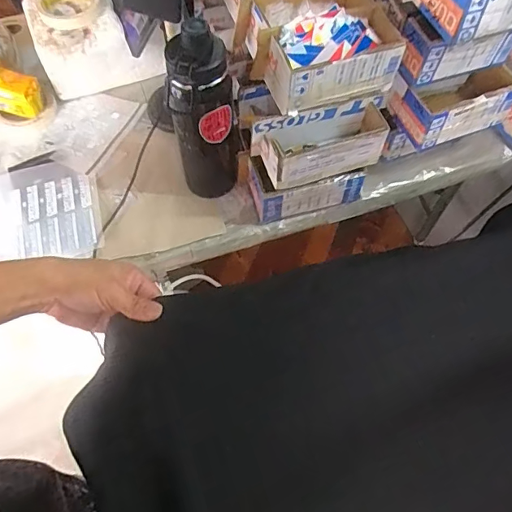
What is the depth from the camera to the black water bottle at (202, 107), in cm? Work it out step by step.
Edge pixels: (191, 17), (212, 199)
True span across the view ~ 24.0 cm
Apparent span = sqrt((212 - 191)**2 + (199 - 17)**2) = 183 px
Focal length ~ 470 px
Distance = focal length * true span / apparent span = 470 * 24.0 / 183 = 61.6 cm
